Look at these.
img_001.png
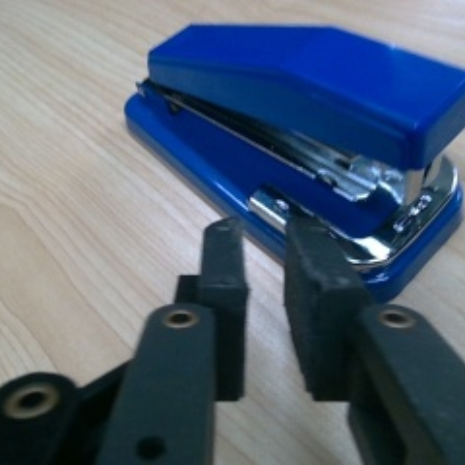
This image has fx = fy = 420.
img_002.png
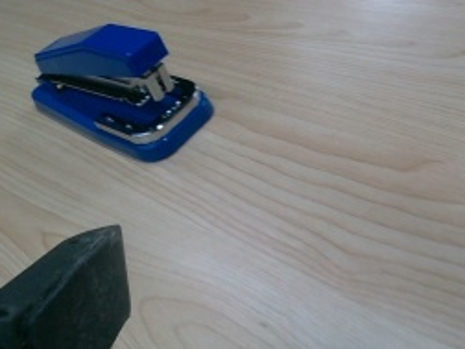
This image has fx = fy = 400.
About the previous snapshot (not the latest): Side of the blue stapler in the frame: right.
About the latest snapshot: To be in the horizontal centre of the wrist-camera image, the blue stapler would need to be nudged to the right.
